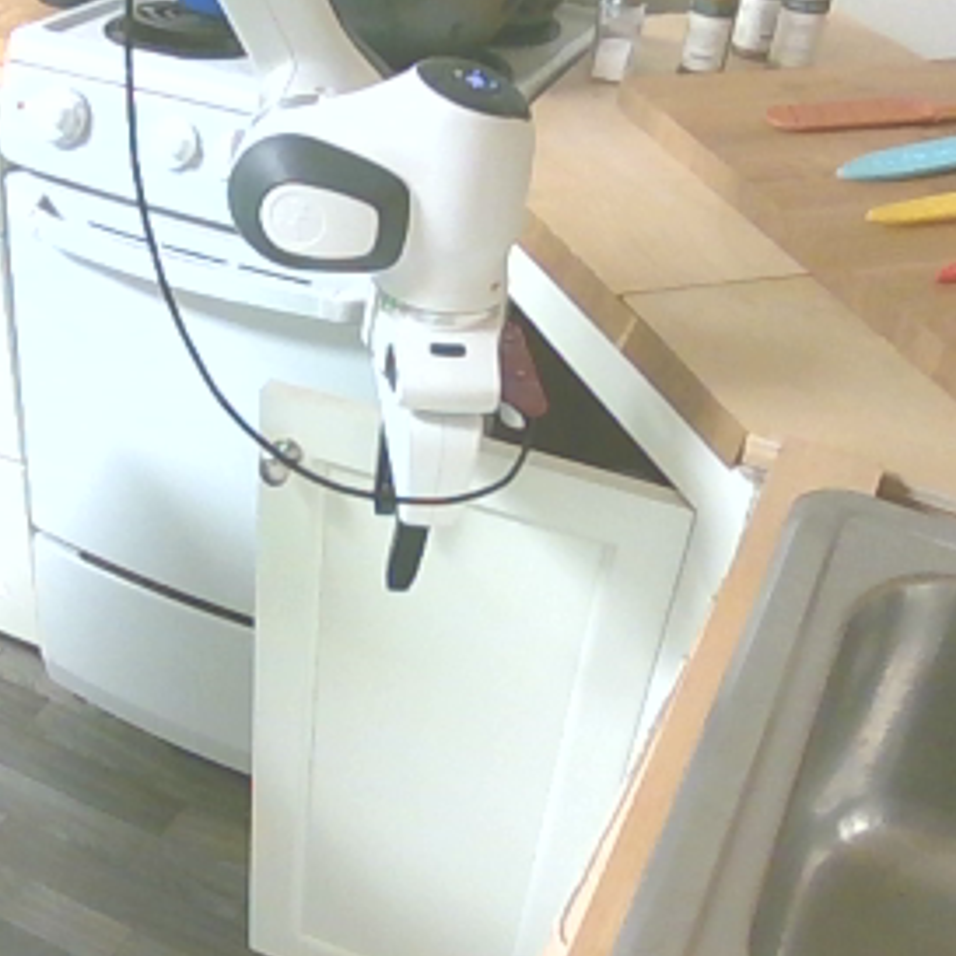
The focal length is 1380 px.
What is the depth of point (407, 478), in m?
0.839
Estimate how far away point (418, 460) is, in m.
0.833
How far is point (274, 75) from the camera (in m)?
0.871
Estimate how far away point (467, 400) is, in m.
0.819
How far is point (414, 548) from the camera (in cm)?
93.1
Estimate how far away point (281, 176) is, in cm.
78.1
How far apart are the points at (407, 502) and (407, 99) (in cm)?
23.7
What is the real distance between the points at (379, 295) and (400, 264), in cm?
3.4
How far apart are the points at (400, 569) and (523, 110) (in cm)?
31.8
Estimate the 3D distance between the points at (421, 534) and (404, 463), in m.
0.096
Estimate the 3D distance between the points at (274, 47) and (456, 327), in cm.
21.3
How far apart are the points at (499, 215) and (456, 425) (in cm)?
12.5
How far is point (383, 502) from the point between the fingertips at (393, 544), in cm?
4.1
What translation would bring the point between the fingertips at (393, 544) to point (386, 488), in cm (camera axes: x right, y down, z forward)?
-0.4, -4.1, 1.8
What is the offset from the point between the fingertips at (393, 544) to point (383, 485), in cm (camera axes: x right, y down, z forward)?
-0.7, -4.4, 1.6
